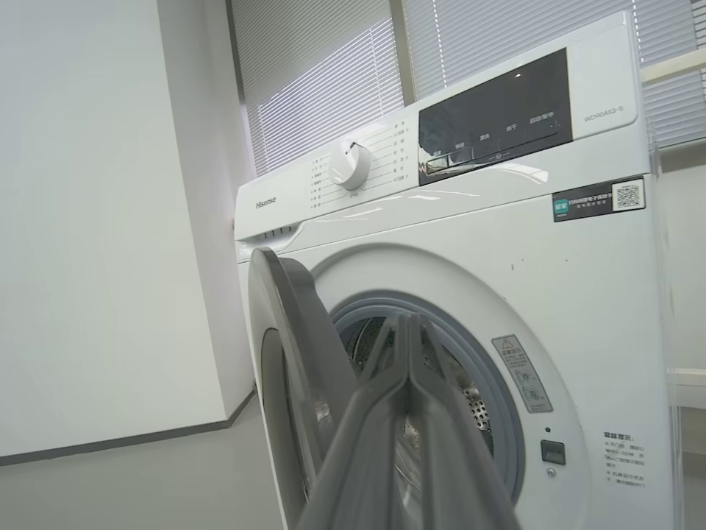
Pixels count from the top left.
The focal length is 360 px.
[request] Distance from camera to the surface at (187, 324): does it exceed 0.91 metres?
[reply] yes
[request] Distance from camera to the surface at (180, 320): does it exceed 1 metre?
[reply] yes
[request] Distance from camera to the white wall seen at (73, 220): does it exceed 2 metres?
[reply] no
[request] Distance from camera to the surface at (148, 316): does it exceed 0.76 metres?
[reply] yes
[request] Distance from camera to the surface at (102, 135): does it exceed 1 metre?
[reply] yes
